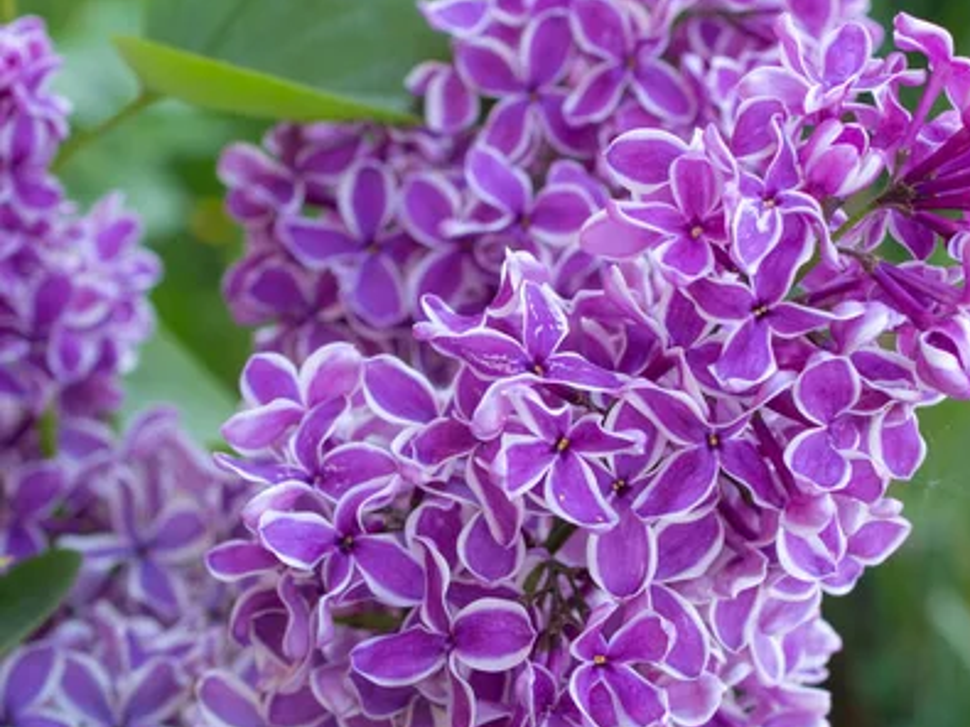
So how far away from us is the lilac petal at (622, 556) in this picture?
29.9 cm
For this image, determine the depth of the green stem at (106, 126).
37.6 cm
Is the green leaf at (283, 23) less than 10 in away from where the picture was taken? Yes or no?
No
